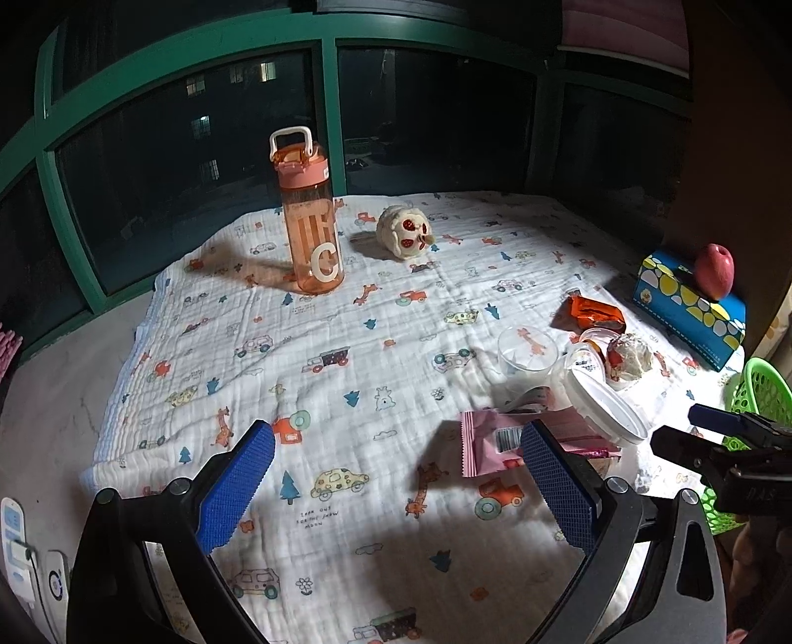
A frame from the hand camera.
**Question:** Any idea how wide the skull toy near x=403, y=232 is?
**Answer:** About 9 centimeters.

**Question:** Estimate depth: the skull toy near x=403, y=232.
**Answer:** 46 centimeters, roughly.

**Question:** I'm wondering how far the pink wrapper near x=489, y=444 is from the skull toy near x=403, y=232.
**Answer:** 35 centimeters or so.

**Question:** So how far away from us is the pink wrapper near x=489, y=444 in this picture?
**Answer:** That's 22 centimeters.

